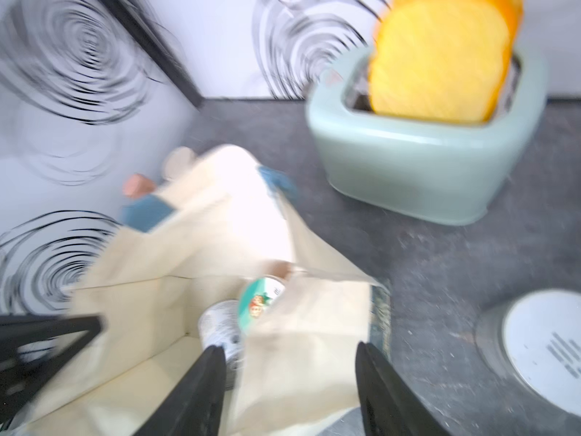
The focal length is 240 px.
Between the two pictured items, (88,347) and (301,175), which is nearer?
(88,347)

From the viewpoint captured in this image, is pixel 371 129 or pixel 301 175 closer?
pixel 371 129

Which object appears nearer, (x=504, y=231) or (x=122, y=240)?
(x=122, y=240)

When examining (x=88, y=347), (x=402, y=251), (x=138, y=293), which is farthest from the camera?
(x=402, y=251)

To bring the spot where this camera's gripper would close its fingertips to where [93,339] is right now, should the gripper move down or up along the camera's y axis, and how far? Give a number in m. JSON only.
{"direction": "down", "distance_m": 0.057}

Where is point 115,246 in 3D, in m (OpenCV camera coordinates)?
(-0.178, 0.027, 0.247)

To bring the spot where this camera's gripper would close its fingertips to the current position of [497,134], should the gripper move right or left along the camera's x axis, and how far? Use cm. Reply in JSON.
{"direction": "right", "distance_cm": 17.0}

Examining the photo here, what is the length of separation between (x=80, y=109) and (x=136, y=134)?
0.118 meters

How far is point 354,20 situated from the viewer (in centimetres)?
39.5

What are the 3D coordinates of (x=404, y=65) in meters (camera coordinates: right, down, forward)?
(0.101, -0.126, 0.217)

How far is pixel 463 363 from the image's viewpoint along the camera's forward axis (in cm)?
28.1

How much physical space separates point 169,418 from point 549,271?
1.297ft

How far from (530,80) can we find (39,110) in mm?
753

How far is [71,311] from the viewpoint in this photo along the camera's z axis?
22.9cm

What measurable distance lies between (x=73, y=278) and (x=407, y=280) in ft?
2.375

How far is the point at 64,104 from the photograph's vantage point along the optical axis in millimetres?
505

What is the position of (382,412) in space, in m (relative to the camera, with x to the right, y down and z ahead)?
(0.027, 0.053, 0.071)

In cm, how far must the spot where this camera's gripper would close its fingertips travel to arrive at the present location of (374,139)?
22.0

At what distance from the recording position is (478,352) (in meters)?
0.280

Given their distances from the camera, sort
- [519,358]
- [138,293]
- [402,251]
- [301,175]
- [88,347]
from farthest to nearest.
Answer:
1. [301,175]
2. [402,251]
3. [138,293]
4. [88,347]
5. [519,358]

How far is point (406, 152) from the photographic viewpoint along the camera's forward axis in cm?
24.2

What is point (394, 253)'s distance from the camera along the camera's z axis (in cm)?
35.2

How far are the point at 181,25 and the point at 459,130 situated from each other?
62.3 centimetres

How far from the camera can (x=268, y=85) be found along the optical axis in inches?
23.28

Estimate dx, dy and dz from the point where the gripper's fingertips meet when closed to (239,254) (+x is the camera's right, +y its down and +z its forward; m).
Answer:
(-0.066, -0.006, 0.220)

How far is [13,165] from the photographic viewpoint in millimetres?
464

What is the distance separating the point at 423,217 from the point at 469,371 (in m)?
0.174
